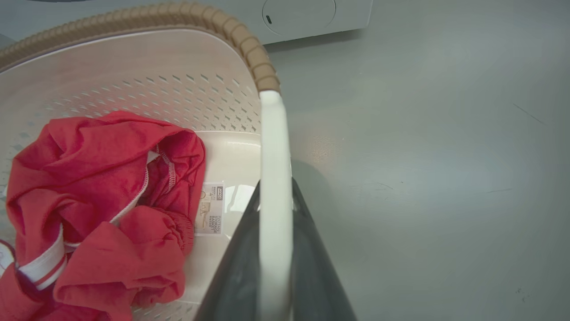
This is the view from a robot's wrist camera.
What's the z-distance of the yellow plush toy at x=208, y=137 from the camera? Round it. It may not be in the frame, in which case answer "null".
null
Say the depth of the surface at x=207, y=206. Round it.
0.22 m
Tell me the distance from the viewpoint to the label at x=211, y=208. Round it. It may not be in the frame, in which case answer "null".
0.22 m
